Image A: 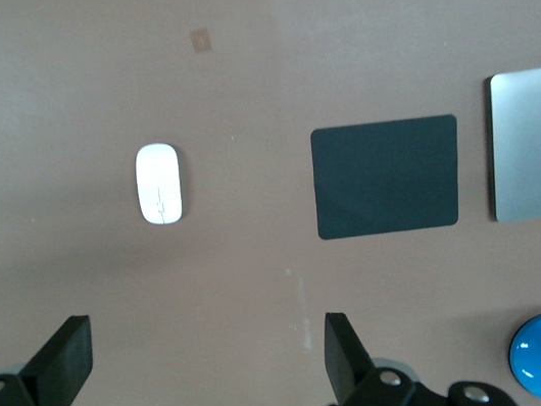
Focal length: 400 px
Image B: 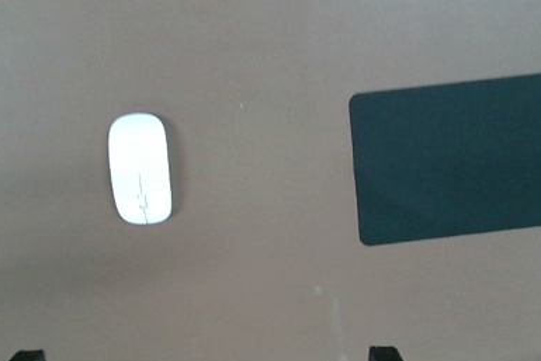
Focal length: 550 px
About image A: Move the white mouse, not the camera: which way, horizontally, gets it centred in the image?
Right.

